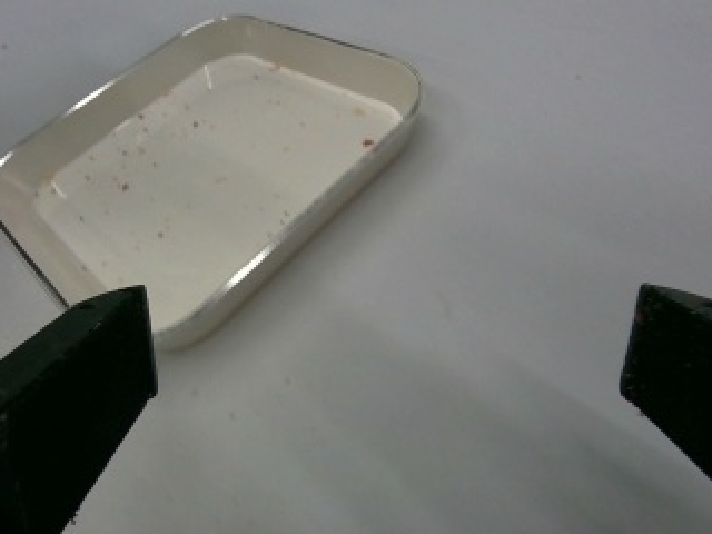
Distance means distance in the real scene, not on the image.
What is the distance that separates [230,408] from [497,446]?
0.074 m

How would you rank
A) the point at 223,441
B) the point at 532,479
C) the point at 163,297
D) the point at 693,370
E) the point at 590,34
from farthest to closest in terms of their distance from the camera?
the point at 590,34
the point at 163,297
the point at 223,441
the point at 532,479
the point at 693,370

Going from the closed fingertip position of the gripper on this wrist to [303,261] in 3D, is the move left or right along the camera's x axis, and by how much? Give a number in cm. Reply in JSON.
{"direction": "left", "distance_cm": 2.3}

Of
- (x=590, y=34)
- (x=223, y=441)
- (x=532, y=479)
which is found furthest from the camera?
(x=590, y=34)

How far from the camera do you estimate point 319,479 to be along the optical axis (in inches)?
4.83

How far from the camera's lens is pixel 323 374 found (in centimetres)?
13.9

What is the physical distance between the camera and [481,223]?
160 millimetres

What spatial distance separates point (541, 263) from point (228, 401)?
10.2 cm

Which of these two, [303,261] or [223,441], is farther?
[303,261]

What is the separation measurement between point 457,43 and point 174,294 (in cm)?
16.6

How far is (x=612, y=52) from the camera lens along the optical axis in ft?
0.643

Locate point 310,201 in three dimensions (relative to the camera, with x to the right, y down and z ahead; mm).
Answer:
(-17, -24, 177)

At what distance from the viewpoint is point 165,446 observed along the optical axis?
13.6 centimetres

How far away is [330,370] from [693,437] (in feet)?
0.288

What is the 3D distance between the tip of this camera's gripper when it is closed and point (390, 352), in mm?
33

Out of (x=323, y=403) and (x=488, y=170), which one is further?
(x=488, y=170)

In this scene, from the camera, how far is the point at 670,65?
18.5cm

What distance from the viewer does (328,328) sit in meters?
0.148

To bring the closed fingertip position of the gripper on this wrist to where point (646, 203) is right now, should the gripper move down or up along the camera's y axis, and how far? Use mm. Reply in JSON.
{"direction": "up", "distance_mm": 26}

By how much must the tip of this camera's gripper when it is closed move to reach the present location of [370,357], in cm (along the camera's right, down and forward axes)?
(-0.1, 2.0, 2.7)

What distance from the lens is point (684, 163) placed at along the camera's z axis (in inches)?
6.21

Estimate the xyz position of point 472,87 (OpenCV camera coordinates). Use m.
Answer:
(0.048, -0.074, 0.201)

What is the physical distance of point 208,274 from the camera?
6.57 inches

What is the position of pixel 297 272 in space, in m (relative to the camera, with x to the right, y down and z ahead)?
(-0.020, 0.002, 0.163)

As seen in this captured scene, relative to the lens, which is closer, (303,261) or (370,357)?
(370,357)

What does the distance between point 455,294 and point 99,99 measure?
19.5 cm

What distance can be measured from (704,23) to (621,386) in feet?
0.599
